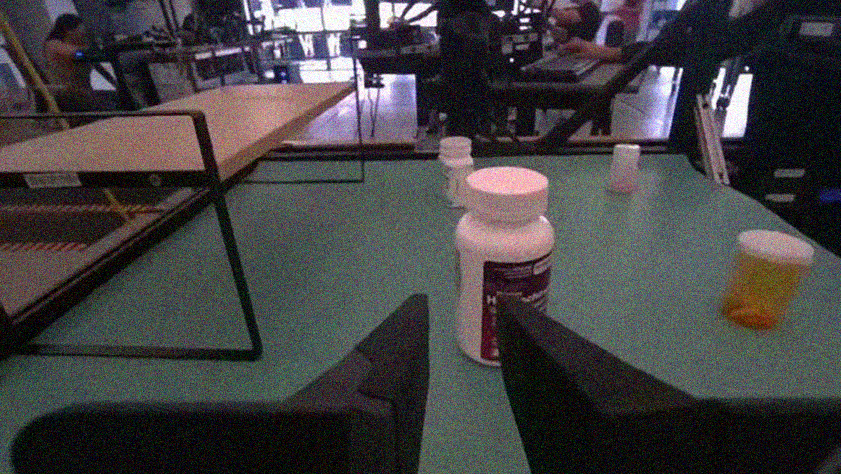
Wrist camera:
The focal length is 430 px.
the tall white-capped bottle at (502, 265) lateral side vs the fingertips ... Right
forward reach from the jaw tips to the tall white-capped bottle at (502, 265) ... 14.8 cm
